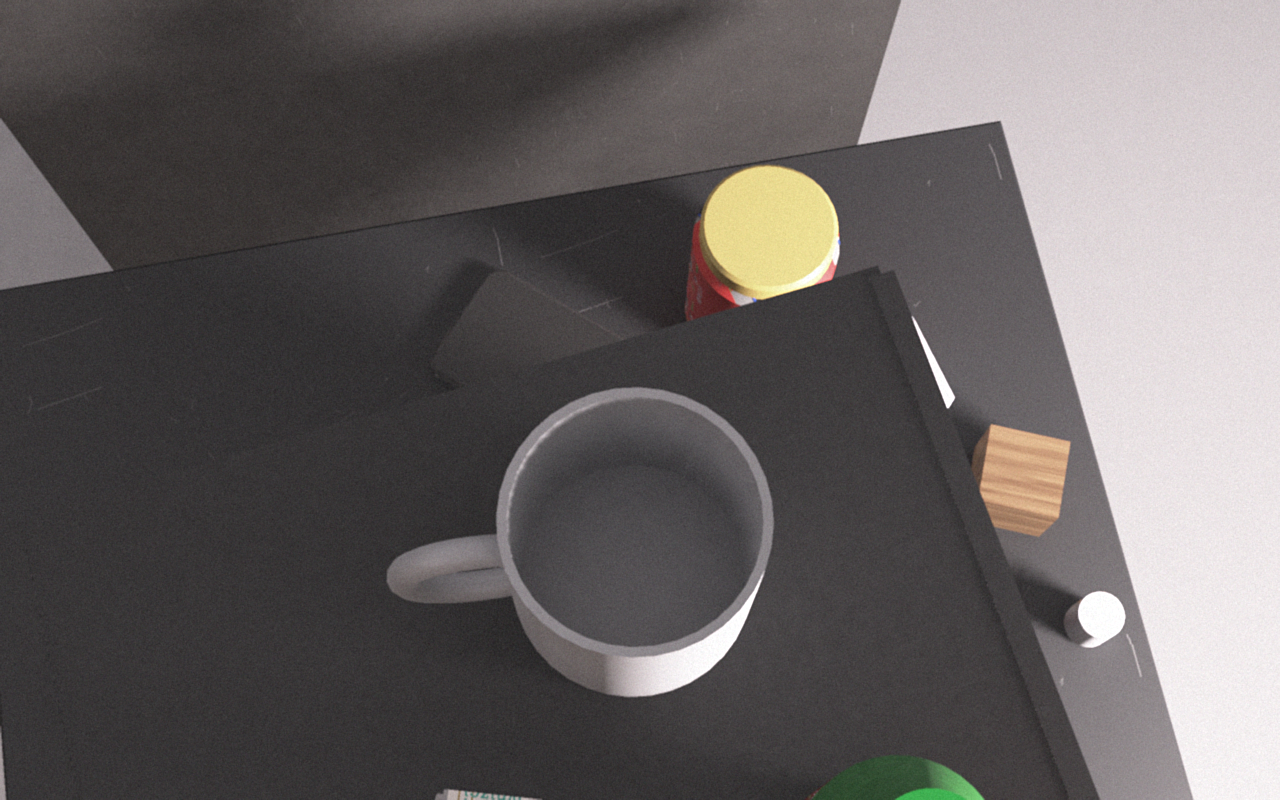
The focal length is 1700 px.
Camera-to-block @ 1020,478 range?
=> 0.882 m
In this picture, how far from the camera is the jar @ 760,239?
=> 0.837 m
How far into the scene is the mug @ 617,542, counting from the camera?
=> 0.573 m
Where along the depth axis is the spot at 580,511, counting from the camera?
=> 0.576 m
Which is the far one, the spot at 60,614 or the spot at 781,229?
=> The spot at 781,229
